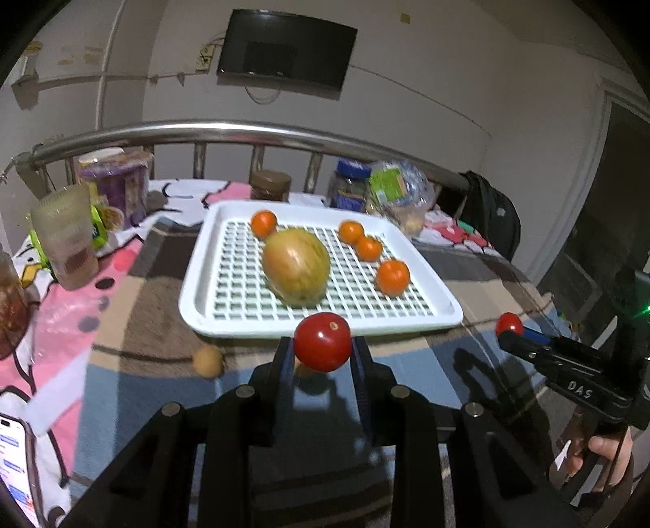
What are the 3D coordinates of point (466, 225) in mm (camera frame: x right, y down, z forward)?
(482, -179, 712)

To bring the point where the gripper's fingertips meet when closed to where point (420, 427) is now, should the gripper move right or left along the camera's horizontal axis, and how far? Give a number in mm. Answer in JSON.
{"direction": "right", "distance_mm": 28}

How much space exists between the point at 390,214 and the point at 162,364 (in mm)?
453

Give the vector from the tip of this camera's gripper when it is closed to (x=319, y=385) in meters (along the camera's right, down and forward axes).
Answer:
(-0.002, 0.058, 0.074)

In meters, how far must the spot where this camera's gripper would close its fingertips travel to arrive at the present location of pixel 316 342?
0.022

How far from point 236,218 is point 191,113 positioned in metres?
1.394

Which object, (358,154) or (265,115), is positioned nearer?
(358,154)

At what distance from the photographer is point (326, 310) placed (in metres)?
0.265

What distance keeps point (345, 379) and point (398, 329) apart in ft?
0.234

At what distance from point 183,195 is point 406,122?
1.659 metres

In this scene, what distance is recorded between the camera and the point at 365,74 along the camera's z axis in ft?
3.920

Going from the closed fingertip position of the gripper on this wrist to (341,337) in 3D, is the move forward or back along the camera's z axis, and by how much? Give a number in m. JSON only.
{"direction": "back", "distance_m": 0.018}

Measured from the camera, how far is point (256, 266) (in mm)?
292

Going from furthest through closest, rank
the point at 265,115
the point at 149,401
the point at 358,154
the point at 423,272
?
the point at 265,115 > the point at 358,154 > the point at 423,272 > the point at 149,401

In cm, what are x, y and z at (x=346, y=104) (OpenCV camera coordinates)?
(16.3, -113.7, 132.2)

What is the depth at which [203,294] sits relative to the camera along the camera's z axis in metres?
0.227

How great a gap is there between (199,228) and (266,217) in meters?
0.111

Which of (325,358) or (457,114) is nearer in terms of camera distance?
(325,358)

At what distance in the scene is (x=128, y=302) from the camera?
19.9 cm

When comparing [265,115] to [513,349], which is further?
[265,115]

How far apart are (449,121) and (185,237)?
6.706 ft

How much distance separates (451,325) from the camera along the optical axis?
0.259 m

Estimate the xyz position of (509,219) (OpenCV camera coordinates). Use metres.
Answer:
(0.743, -0.236, 0.758)

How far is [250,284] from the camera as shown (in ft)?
0.881

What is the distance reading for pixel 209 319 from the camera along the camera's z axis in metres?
0.186

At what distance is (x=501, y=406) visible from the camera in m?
0.212

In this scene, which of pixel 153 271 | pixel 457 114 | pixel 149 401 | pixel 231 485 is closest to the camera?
pixel 231 485
